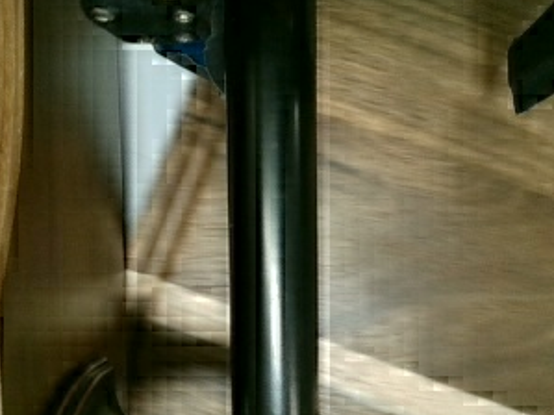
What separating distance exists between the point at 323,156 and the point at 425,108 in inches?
1.53

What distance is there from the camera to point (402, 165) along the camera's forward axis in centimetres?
20.1

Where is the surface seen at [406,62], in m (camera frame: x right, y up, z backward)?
(0.045, 0.050, -0.199)

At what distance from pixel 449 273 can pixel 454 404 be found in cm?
4.7

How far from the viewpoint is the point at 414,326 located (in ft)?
0.671

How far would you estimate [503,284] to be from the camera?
0.204 m

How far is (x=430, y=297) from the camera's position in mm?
204

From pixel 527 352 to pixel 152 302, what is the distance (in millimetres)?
133

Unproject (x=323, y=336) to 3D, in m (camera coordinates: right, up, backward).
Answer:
(0.016, -0.046, -0.204)

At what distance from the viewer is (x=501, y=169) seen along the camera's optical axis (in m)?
0.202

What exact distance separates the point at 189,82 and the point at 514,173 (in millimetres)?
117

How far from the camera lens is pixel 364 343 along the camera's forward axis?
0.671 ft

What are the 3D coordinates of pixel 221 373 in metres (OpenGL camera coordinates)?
(-0.020, -0.059, -0.203)

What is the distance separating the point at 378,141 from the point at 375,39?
35 mm

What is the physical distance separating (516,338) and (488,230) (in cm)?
3.9

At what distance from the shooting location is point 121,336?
0.193 m

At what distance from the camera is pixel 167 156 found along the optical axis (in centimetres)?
19.8

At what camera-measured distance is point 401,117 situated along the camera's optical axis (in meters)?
0.200
